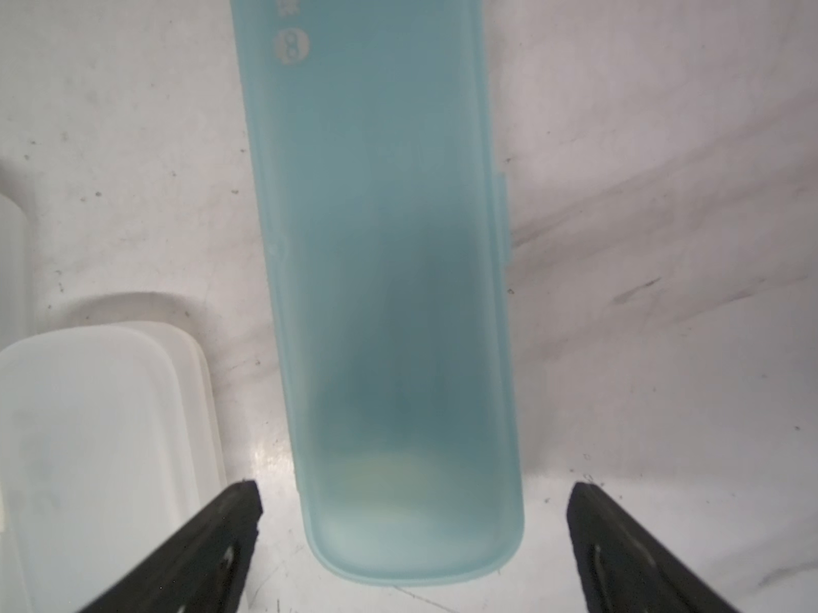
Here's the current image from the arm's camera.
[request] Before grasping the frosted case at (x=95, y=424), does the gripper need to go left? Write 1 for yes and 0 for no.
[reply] 1
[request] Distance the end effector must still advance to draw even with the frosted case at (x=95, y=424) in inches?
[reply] 1.4 inches
